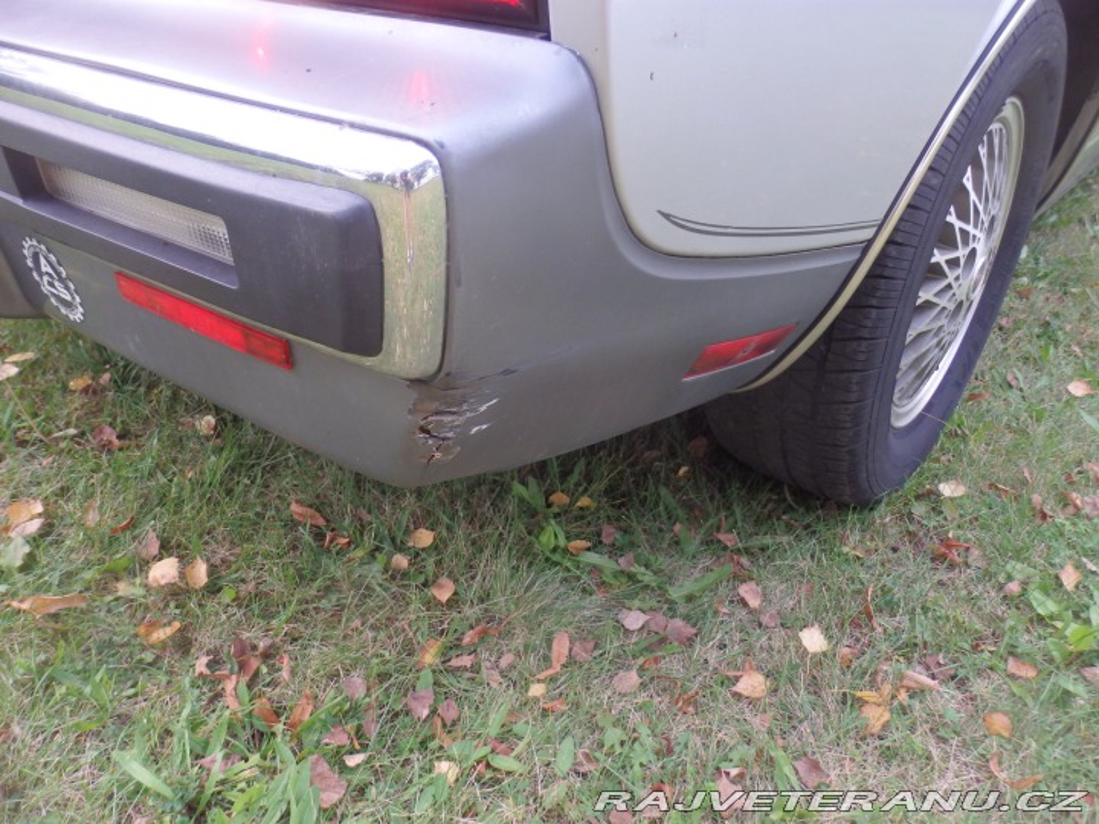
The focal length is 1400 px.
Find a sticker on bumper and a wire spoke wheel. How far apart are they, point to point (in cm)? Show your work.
Sticker on bumper: pixel (52, 280), depth ≈ 123.0 cm
Wire spoke wheel: pixel (960, 263), depth ≈ 146.8 cm
Offset across the image ≈ 87.1 cm
Depth offset = 146.8 − 123.0 = 23.8 cm
Distance = √(offset across the image² + depth offset²) = √(87.1² + 23.8²) = 90.3 cm
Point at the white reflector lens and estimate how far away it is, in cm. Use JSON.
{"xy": [139, 211], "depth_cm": 105.2}
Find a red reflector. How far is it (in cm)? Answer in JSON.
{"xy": [206, 322], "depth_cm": 109.8}
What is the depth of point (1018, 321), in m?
1.92
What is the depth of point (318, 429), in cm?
110.5
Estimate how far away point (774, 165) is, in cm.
108.5
